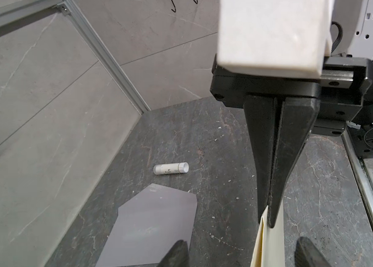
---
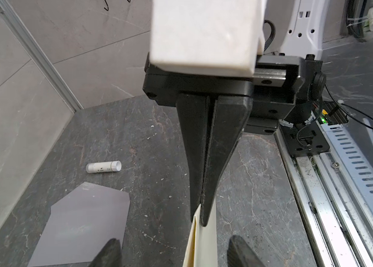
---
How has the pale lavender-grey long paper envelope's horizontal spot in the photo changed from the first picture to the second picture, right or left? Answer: left
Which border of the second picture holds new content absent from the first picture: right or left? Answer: right
